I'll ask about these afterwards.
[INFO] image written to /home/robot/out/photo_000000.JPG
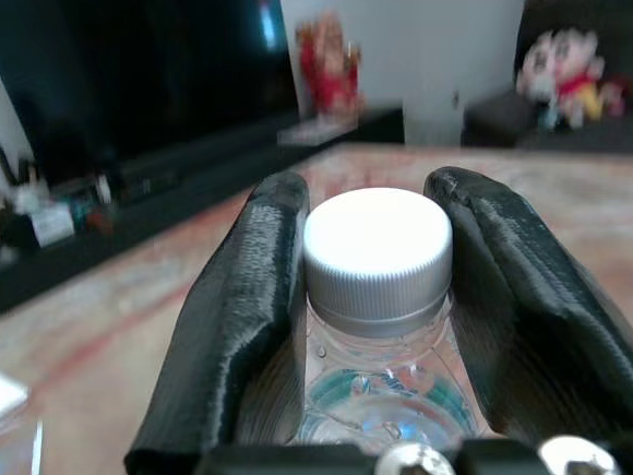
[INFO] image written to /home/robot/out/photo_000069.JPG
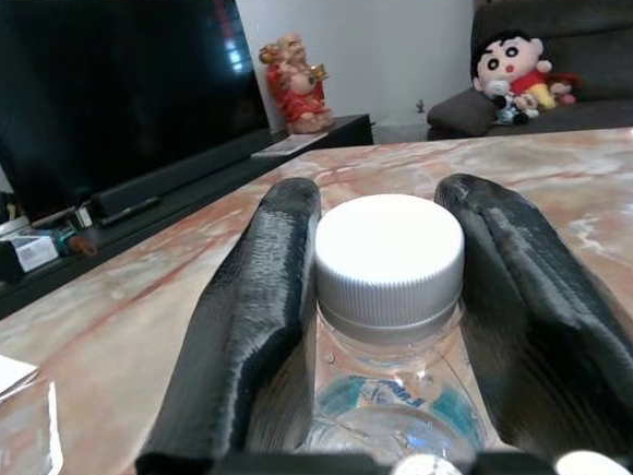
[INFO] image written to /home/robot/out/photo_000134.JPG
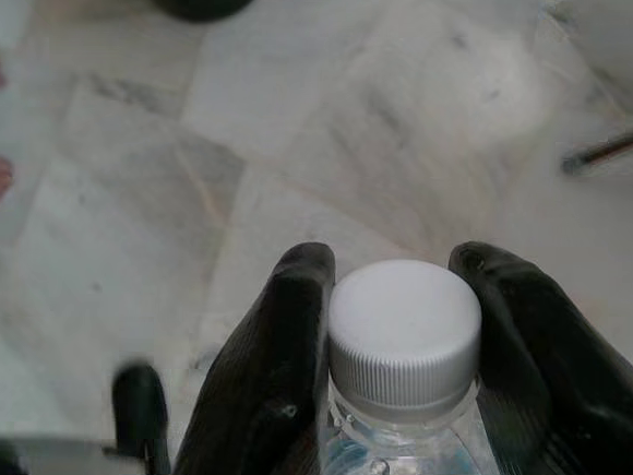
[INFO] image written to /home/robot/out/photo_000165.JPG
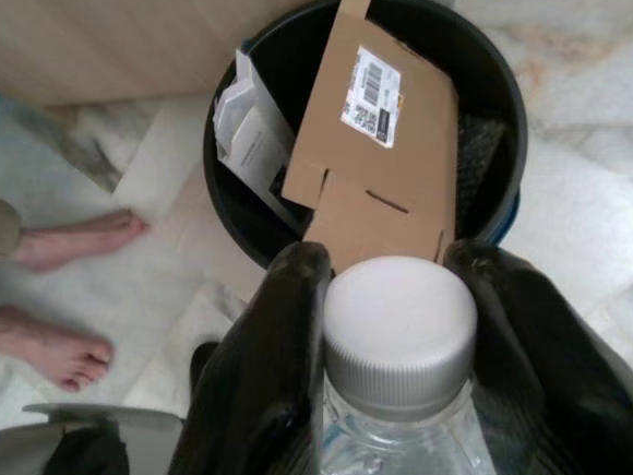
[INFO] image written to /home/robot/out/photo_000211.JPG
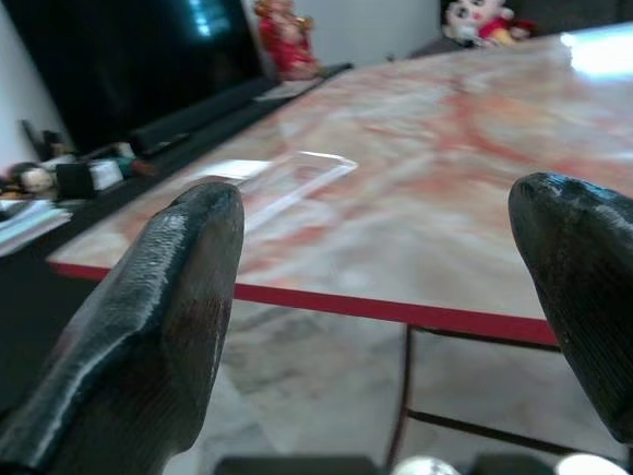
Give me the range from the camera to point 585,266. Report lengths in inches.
2.8 inches
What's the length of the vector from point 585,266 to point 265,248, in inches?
13.0 inches
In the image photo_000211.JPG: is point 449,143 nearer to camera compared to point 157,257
no
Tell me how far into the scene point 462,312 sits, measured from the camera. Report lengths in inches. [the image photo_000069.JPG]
3.1 inches
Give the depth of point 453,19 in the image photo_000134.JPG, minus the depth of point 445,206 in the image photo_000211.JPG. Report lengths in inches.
13.2 inches
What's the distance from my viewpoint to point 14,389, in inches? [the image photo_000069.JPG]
14.2 inches
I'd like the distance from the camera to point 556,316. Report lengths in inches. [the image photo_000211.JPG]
3.3 inches
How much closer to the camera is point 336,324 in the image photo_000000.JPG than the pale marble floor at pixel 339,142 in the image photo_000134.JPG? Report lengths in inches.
24.5 inches
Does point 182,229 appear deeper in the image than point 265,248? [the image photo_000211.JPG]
no
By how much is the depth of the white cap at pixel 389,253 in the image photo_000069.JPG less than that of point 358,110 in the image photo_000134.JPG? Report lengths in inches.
24.8 inches
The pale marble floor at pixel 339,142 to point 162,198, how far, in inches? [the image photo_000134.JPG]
11.7 inches
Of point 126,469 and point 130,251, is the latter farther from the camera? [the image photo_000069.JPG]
yes
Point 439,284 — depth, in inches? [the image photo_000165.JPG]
3.2 inches
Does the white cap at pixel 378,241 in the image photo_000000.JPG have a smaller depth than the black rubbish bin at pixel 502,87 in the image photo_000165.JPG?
yes
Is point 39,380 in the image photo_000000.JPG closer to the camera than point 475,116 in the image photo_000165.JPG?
yes
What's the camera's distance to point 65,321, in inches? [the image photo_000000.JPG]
17.3 inches
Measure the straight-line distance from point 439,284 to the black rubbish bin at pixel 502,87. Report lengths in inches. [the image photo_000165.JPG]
15.9 inches
